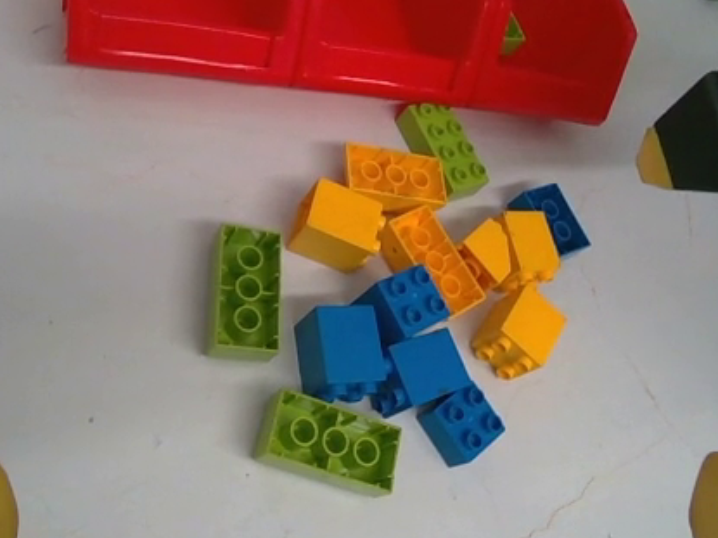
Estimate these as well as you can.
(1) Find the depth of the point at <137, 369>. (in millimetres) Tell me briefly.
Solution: I'd say 311 millimeters.
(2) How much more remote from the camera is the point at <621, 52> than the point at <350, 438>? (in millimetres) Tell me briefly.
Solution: It's 136 millimeters deeper.
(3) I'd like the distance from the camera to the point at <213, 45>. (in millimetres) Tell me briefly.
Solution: It's 349 millimeters away.
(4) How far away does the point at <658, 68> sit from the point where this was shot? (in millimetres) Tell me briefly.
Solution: The depth is 604 millimeters.
